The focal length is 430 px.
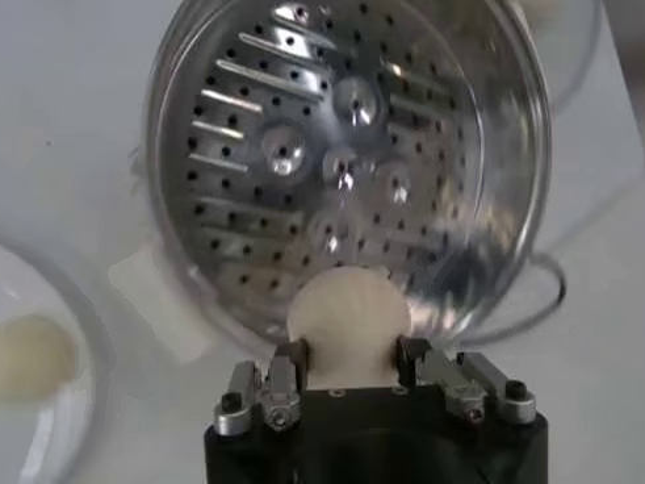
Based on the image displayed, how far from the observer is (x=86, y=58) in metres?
0.419

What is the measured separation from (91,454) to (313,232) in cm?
36.7

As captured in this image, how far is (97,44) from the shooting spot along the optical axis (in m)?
0.420

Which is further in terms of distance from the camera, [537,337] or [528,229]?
[537,337]

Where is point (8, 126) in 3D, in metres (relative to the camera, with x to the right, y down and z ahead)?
(-0.291, -0.106, 0.404)

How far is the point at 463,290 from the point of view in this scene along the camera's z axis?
1.121 ft

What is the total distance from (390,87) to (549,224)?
0.422 meters

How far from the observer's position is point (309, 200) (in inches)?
13.83

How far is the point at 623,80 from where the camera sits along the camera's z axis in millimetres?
654

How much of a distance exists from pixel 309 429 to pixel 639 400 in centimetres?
91.3

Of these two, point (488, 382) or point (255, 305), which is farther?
point (255, 305)

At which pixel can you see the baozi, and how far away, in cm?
(347, 316), 22.1 cm

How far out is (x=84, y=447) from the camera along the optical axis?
0.471 metres

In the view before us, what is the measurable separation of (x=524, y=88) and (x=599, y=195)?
452 mm

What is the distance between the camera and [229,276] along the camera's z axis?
1.114 ft

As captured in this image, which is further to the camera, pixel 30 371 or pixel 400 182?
pixel 30 371

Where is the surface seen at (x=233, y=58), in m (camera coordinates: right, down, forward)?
(-0.065, -0.133, 0.316)

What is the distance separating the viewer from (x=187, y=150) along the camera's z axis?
1.035 ft
